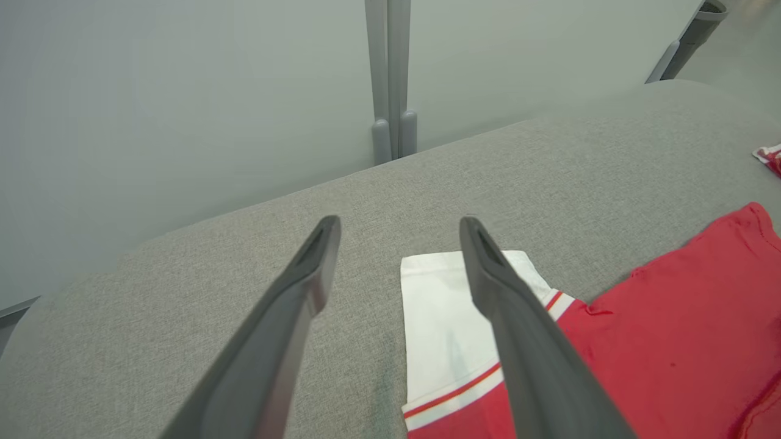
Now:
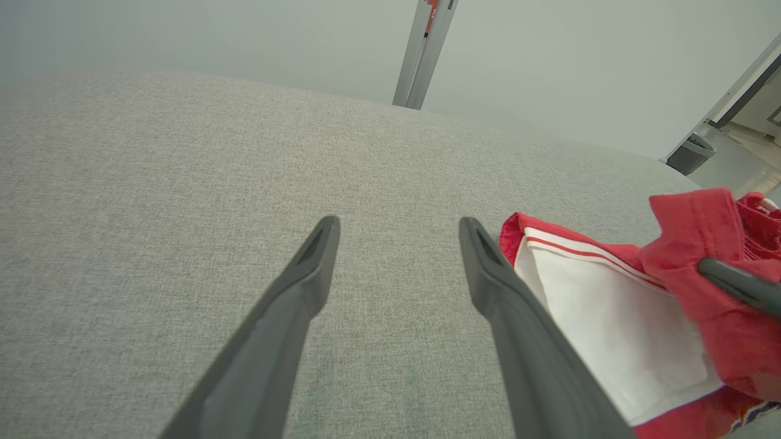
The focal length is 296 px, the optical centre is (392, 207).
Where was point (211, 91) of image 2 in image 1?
[204, 289]
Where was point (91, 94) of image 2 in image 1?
[89, 370]
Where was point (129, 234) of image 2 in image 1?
out of view
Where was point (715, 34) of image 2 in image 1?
out of view
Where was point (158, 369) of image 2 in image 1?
out of view
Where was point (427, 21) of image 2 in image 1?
[382, 20]
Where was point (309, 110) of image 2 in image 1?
hidden
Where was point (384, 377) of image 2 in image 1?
out of view
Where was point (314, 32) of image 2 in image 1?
[260, 91]
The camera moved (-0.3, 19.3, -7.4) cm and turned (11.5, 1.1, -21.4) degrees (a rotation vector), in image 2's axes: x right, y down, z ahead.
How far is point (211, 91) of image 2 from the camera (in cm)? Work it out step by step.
Same point in image 1: (204, 289)
Lens distortion: small
With the camera's turn undone = (204, 289) rotated by (-11.5, -1.1, 21.4) degrees = (156, 274)
Parallax in y = 274 - 91 = 183 px
Pixels from centre = 274 - 207 = 67 px
Depth = (focal length * move down - pixels from centre * move ahead) / parallax = (296 * 19.3 - 67 * (-7.4)) / 183 = (5712.8 - (-495.8)) / 183 = 6208.6 / 183 = 33.9 cm
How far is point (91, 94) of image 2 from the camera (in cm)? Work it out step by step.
Same point in image 1: (89, 370)
Lens distortion: too large to triangulate
Estimated depth ~ 28.1 cm
